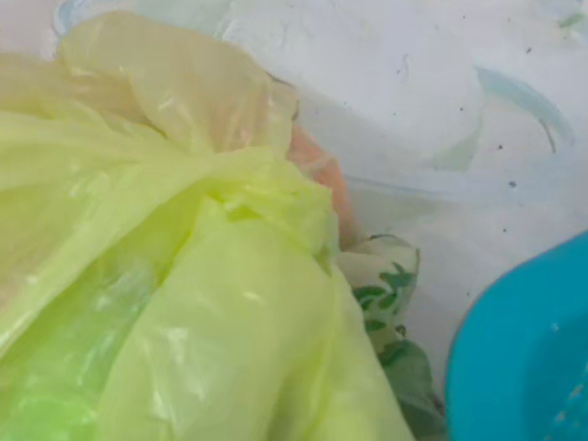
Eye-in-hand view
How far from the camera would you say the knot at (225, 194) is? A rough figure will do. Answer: 11 centimeters.
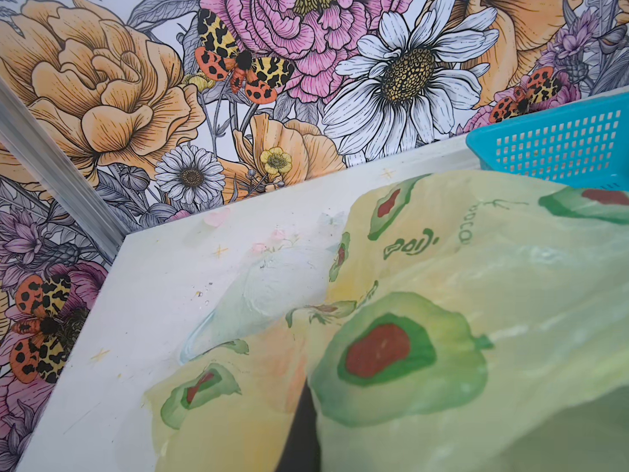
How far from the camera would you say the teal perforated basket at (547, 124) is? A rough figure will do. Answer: 37 centimeters.
